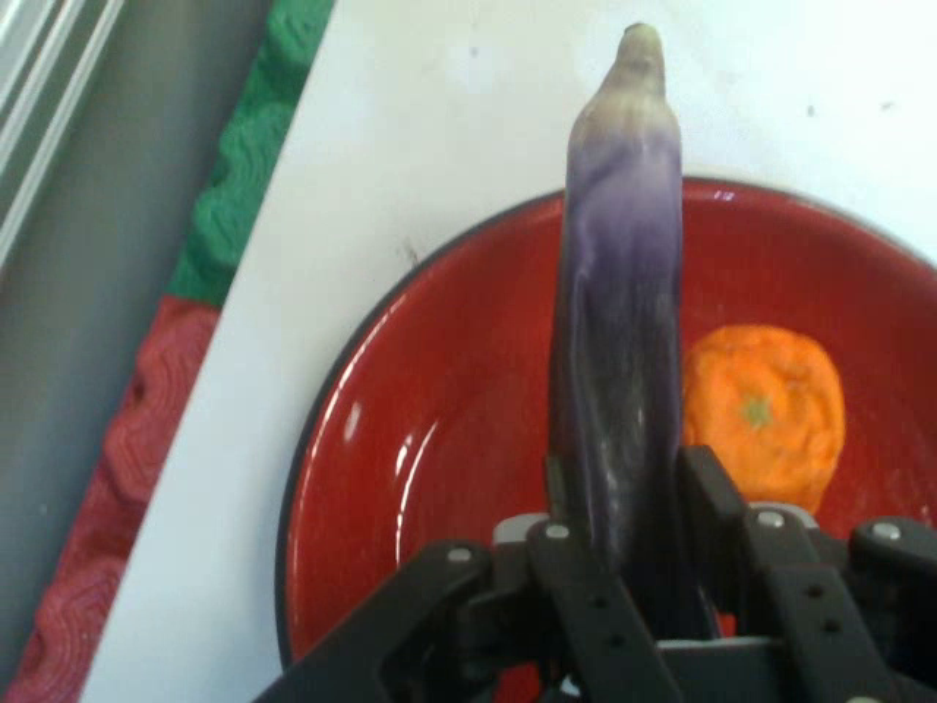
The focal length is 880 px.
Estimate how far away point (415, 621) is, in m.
0.12
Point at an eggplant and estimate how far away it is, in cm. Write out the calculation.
Position in the image: (617, 410)
Edge pixels: (552, 339), (678, 330)
Size in the image = √((678 - 552)² + (339 - 330)²) = 126 px
True size ≈ 2.6 cm
Depth = focal length × true size / size in the image = 880 × 2.6 / 126 = 18.2 cm
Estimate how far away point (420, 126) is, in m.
0.34
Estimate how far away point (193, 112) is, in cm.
59.0
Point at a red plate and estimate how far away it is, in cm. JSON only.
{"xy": [425, 443], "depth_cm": 30.0}
